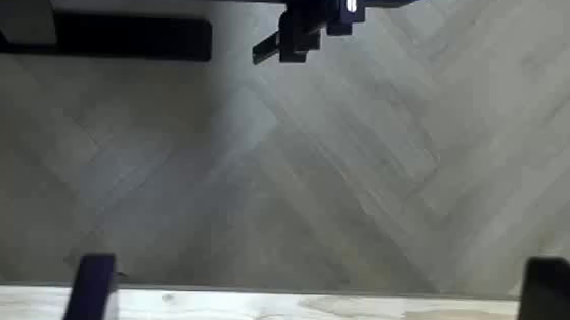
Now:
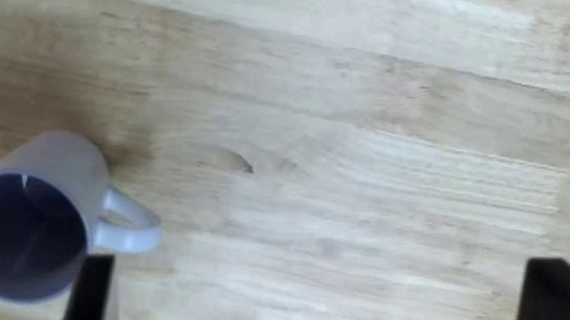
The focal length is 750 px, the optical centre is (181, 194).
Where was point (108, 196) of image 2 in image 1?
out of view
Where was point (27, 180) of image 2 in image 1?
out of view
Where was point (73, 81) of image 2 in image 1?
out of view
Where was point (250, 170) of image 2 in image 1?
out of view
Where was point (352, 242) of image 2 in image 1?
out of view
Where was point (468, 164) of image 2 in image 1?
out of view
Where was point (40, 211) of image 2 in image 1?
out of view
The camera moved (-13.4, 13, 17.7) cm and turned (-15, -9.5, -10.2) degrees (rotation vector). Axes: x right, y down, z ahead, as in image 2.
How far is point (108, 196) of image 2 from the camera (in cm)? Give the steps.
Same point in image 1: out of view, so can't triangulate
Estimated depth ≈ 50.0 cm
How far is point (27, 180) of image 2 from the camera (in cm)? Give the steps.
Same point in image 1: out of view, so can't triangulate
Estimated depth ≈ 53.7 cm
